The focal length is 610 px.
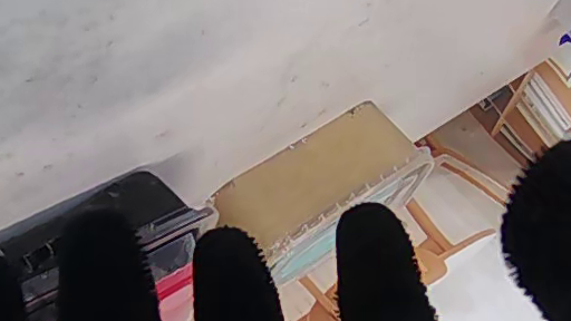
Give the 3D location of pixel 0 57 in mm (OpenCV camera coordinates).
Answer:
(-79, -28, 181)

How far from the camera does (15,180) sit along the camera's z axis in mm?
234

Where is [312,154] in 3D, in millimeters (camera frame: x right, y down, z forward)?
(18, -3, 402)

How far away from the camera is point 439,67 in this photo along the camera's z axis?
472 mm

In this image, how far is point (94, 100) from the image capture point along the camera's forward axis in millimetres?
226

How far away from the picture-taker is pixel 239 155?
357 millimetres

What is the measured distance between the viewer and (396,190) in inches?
17.00

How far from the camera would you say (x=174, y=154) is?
302 mm

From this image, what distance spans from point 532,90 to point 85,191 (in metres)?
0.71

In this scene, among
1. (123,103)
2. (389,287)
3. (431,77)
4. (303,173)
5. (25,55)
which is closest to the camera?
(389,287)

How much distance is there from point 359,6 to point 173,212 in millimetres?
131

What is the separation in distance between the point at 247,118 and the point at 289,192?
0.253 feet

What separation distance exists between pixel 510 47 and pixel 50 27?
0.48 m

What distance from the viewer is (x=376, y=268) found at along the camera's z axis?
118mm

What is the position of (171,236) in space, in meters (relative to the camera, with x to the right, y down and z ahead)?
(-0.050, 0.034, 0.270)

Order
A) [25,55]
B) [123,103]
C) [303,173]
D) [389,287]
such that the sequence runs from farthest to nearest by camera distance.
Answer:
1. [303,173]
2. [123,103]
3. [25,55]
4. [389,287]

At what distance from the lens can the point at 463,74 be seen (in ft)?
1.76

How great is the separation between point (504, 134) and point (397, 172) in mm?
477

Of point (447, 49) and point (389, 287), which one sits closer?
point (389, 287)

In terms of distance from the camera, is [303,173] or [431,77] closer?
[303,173]

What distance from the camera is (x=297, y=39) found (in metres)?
0.29

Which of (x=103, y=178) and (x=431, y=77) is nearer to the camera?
(x=103, y=178)

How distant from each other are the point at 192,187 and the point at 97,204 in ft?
0.27
